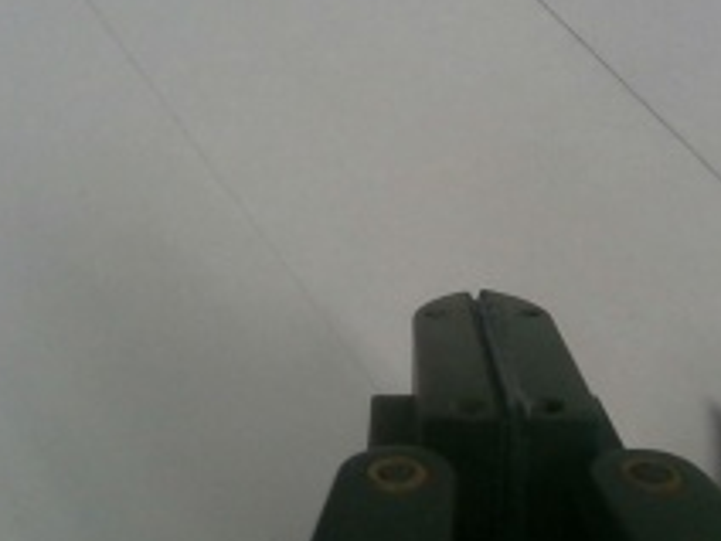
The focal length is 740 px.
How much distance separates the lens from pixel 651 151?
172mm

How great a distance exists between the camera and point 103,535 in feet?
0.564

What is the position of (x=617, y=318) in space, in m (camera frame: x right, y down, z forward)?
(0.058, 0.011, 0.162)

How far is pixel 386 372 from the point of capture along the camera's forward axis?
170 mm

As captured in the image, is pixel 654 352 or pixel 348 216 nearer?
pixel 654 352

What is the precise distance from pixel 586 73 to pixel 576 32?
0.039 ft

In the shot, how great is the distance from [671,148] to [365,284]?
0.079 metres

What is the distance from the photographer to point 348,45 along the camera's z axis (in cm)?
19.7

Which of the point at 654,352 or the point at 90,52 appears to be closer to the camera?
the point at 654,352

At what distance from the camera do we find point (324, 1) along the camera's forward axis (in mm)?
203

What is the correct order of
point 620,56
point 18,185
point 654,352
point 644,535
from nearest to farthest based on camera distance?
1. point 644,535
2. point 654,352
3. point 620,56
4. point 18,185

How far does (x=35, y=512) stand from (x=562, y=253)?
0.139 m

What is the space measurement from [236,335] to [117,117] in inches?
2.81

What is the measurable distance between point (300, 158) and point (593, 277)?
7.8cm

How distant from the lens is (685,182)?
16.8 centimetres

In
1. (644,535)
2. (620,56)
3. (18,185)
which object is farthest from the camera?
(18,185)

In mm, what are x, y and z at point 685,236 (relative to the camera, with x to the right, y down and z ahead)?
(74, -8, 164)

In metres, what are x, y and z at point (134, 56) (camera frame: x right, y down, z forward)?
(-0.061, -0.058, 0.210)

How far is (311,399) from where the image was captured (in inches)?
6.73

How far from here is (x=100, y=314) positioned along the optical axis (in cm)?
18.9

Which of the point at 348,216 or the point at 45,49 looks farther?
the point at 45,49

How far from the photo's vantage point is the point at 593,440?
0.074 m
